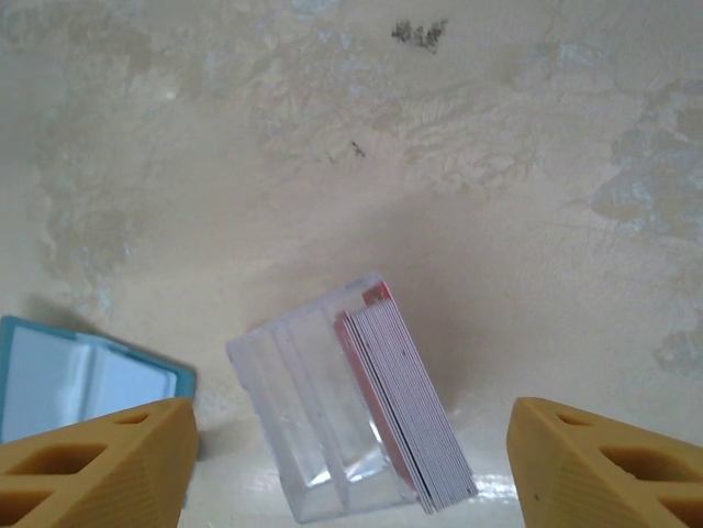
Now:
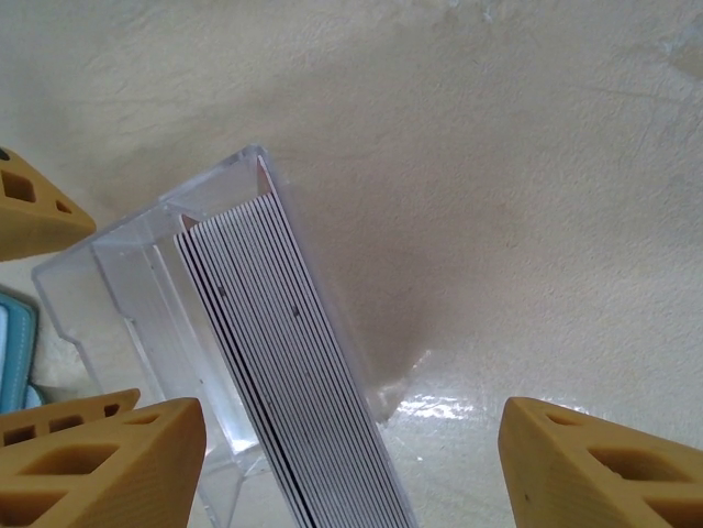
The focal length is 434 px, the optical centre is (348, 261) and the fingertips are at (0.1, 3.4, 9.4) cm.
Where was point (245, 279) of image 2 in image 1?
[380, 343]
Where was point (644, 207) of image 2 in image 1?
[591, 290]
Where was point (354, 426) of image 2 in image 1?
[444, 430]
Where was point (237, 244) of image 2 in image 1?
[376, 325]
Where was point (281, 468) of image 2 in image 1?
[408, 457]
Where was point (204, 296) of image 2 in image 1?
[361, 355]
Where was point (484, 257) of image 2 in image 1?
[498, 326]
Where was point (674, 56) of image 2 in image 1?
[594, 206]
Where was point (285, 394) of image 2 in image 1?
[406, 411]
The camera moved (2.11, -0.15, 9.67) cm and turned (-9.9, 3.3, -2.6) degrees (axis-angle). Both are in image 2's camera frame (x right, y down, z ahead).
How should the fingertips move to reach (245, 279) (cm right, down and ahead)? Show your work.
Match in image 1: (380, 343)
Lens distortion: small
Corrected for the turn = (380, 343) rotated by (9.9, -3.3, 2.6) degrees = (353, 268)
Disparity in x = 353 − 245 = 108 px
Pixels from centre = 353 − 348 = 5 px
Depth = (focal length × move right − pixels from centre × move ahead) ÷ disparity = (434 × 2.11 − 5 × 9.67) ÷ 108 = (915.74 − 48.35) ÷ 108 = 867.39 ÷ 108 = 8.0 cm
Right of the camera = (x − centre x) × depth ÷ focal length = (245 − 348) × 8.0 ÷ 434 = -1.9 cm
Down from the camera = (y − centre y) × depth ÷ focal length = (279 − 261) × 8.0 ÷ 434 = 0.3 cm
From the fingertips = (right, down, depth) − fingertips = (-1.9, 0.3, 8.0) − (0.1, 3.4, 9.4) = (-2.0, -3.1, -1.4) cm
Between the fingers? no
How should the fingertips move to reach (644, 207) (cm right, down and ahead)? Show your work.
Match in image 1: (591, 290)
Lens distortion: small
Corrected for the turn = (591, 290) rotated by (9.9, -3.3, 2.6) degrees = (560, 225)
Disparity in x = 560 − 644 = -84 px
Pixels from centre = 560 − 348 = 212 px
Depth = (focal length × move right − pixels from centre × move ahead) ÷ disparity = (434 × 2.11 − 212 × 9.67) ÷ (-84) = (915.74 − 2050.04) ÷ (-84) = -1134.3 ÷ (-84) = 13.5 cm
Right of the camera = (x − centre x) × depth ÷ focal length = (644 − 348) × 13.5 ÷ 434 = 9.2 cm
Down from the camera = (y − centre y) × depth ÷ focal length = (207 − 261) × 13.5 ÷ 434 = -1.7 cm
From the fingertips = (right, down, depth) − fingertips = (9.2, -1.7, 13.5) − (0.1, 3.4, 9.4) = (9.1, -5.1, 4.1) cm
Between the fingers? no
